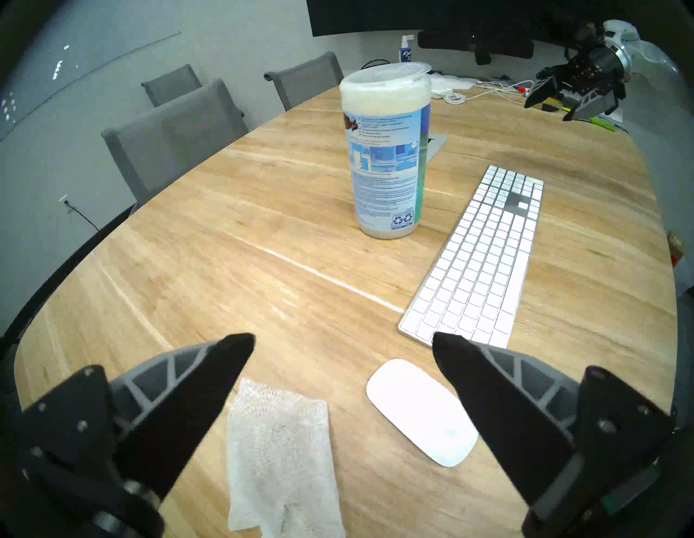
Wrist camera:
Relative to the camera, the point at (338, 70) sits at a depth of 45.8 in.
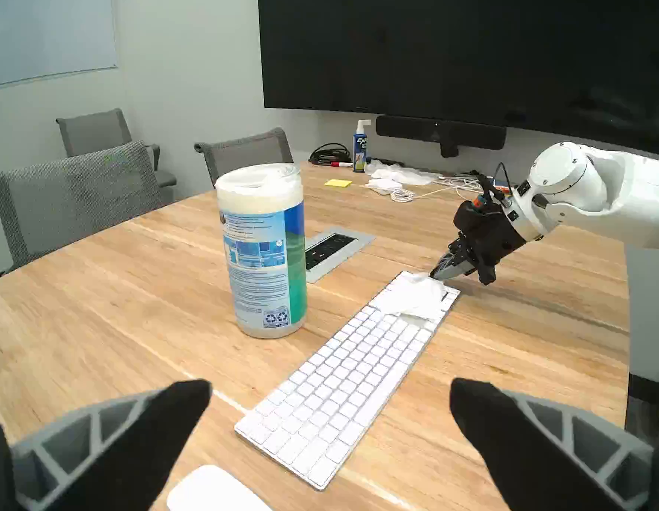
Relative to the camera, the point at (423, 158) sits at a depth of 57.6 in.
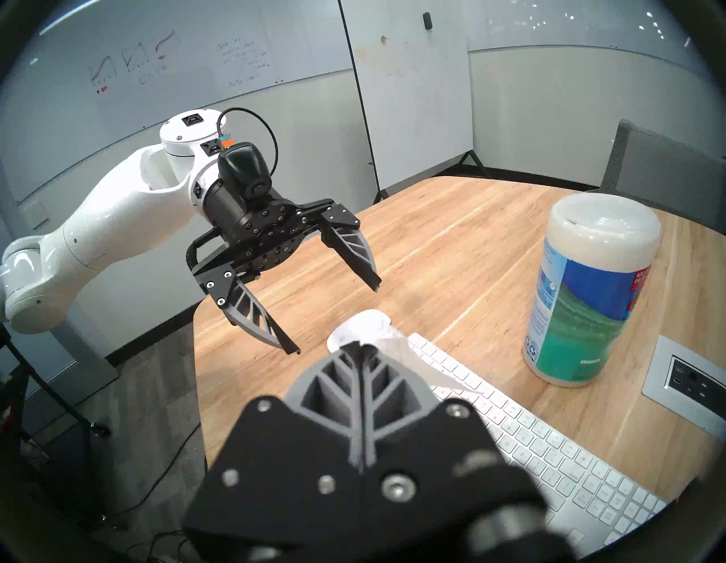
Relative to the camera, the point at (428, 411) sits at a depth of 2.8 in.
